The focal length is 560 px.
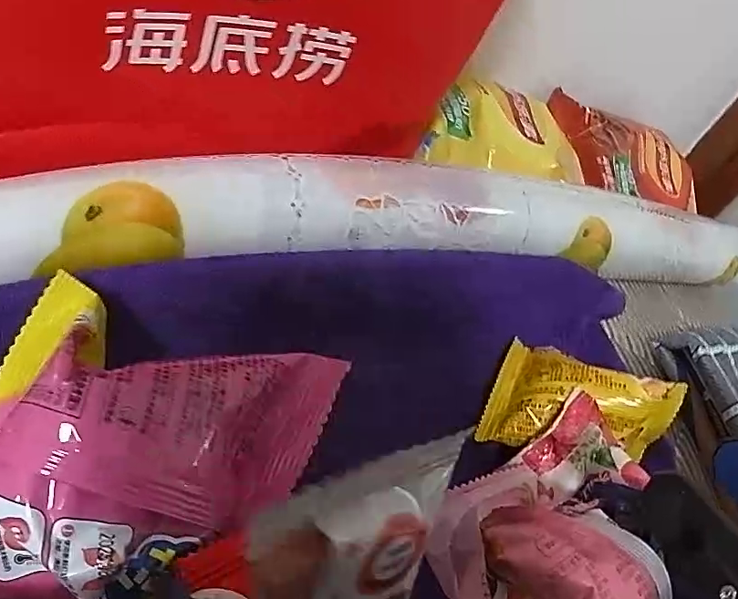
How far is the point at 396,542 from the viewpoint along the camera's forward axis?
0.08 meters

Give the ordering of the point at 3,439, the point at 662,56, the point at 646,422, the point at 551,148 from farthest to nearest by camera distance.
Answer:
the point at 662,56 > the point at 551,148 > the point at 646,422 > the point at 3,439

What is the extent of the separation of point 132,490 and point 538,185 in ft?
0.81

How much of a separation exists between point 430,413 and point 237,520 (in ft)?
0.39

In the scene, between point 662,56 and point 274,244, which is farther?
point 662,56

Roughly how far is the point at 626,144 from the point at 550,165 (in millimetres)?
125

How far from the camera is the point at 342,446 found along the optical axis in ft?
0.67

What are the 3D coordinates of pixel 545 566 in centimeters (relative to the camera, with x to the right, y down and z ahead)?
(5.1, 7.0, 13.7)

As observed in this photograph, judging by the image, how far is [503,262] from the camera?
26.9 cm

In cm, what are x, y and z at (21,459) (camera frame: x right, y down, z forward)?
(-7.8, 3.3, 10.6)

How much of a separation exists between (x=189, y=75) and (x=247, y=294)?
9.2cm

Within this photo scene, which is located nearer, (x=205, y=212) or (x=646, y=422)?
(x=205, y=212)

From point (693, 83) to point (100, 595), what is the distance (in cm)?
63.5

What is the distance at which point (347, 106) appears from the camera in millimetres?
242

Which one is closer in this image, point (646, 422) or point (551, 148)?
point (646, 422)

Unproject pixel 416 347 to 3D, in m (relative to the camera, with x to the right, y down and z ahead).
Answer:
(0.021, 0.021, 0.245)

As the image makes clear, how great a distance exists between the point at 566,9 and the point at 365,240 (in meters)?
0.30

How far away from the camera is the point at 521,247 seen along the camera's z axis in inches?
10.87

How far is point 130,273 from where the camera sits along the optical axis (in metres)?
0.18

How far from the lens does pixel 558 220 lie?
0.29 meters

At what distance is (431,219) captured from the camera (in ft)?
0.79

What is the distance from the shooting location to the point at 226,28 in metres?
0.19

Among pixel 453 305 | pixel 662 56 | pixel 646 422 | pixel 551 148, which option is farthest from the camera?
pixel 662 56
